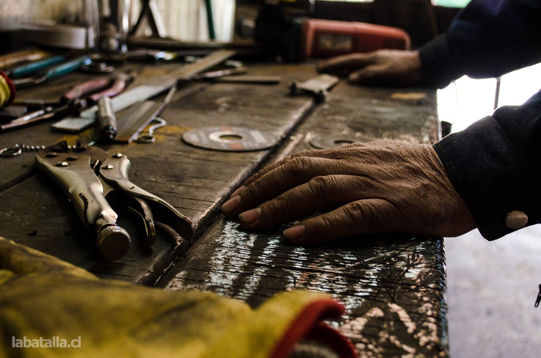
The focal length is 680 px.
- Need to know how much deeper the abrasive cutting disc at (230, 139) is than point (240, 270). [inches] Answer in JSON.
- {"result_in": 11.8}
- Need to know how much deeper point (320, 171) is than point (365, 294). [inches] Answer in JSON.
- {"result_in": 4.7}
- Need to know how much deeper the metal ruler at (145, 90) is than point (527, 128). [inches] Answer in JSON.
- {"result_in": 16.0}
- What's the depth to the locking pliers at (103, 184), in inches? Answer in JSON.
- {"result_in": 24.0}
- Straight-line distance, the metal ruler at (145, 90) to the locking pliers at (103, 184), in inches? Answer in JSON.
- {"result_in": 17.2}
